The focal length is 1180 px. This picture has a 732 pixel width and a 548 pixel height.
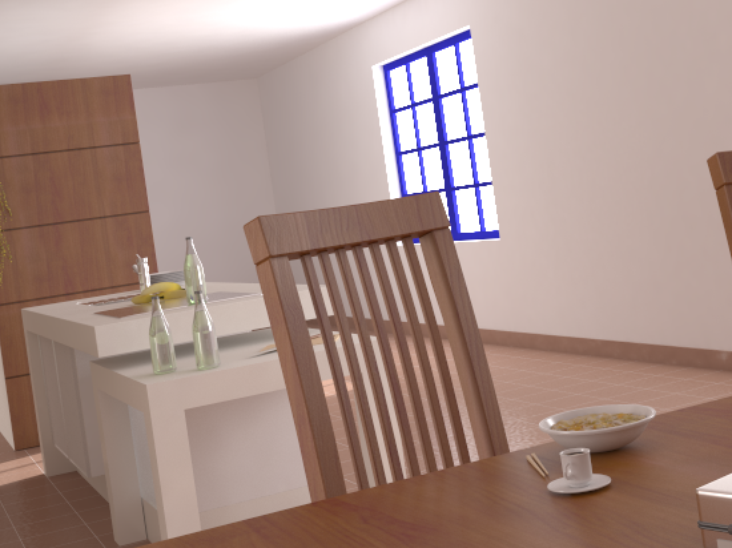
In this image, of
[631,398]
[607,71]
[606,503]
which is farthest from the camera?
[607,71]

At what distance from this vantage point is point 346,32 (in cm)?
962

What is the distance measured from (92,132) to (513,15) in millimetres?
2597

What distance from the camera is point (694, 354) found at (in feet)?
19.6

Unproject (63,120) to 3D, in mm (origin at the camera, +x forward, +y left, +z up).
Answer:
(6707, 1699, 868)

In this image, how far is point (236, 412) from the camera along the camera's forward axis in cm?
396

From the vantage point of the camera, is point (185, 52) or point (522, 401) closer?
point (522, 401)

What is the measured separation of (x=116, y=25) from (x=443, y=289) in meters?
6.76

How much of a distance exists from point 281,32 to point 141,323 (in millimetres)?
5752

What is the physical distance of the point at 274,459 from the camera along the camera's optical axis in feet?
13.2

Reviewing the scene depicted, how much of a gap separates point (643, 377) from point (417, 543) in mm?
5025

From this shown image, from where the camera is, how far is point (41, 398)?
226 inches

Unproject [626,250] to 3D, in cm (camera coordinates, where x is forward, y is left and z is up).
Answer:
(642, -143, 13)

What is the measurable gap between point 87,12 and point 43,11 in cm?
31

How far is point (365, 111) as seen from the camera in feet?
31.2

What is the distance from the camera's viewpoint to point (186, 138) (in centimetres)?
1175

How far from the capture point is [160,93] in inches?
459

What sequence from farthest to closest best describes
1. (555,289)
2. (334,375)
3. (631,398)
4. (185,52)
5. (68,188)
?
(185,52), (555,289), (68,188), (631,398), (334,375)

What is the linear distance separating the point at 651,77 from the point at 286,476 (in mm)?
3084

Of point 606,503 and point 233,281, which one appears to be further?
point 233,281

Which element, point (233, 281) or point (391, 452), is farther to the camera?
point (233, 281)

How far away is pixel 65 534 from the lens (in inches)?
179

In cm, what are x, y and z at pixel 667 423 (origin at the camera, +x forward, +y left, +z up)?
(144, -37, -18)
